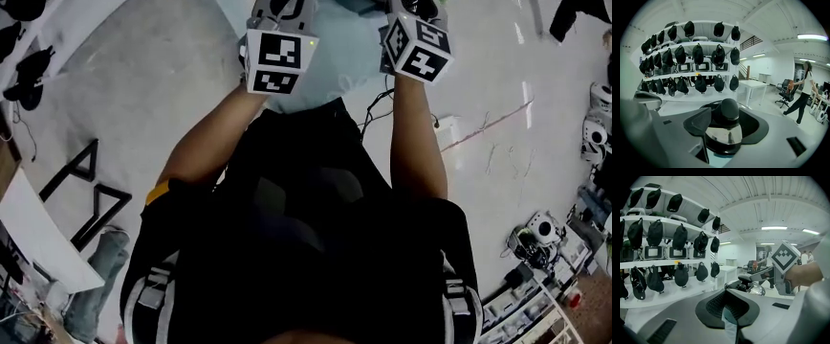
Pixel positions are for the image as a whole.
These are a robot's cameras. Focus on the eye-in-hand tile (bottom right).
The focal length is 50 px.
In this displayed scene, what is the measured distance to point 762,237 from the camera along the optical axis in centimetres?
348.3

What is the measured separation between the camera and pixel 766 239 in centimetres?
378.9

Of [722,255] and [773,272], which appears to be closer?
[773,272]

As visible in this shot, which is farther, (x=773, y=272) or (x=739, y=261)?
(x=739, y=261)

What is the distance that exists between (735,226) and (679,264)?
318.7cm

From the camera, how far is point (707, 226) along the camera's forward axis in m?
1.125

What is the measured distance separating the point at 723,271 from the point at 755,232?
317.7 centimetres

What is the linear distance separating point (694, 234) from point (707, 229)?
0.549m

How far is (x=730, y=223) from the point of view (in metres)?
2.364

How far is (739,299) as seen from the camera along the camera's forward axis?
0.204ft

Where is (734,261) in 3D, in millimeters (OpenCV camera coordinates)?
(819, 144, 4380)

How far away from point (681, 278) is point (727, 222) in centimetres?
263.3

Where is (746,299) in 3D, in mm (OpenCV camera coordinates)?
(29, 52, 58)

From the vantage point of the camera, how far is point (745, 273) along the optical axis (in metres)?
3.406

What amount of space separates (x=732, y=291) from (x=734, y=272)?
205.4 cm

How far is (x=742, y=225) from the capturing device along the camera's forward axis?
2531mm

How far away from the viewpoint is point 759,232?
8.477 feet

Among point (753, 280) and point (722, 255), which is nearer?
point (753, 280)

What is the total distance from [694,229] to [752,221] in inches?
109.44

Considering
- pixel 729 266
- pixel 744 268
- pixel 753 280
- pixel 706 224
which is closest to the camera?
pixel 753 280

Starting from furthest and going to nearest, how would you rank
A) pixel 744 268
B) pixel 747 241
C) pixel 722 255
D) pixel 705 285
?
1. pixel 722 255
2. pixel 747 241
3. pixel 744 268
4. pixel 705 285

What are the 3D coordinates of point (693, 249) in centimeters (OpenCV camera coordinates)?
(-48.3, -17.1, 74.0)

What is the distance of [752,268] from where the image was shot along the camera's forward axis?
9.399 feet
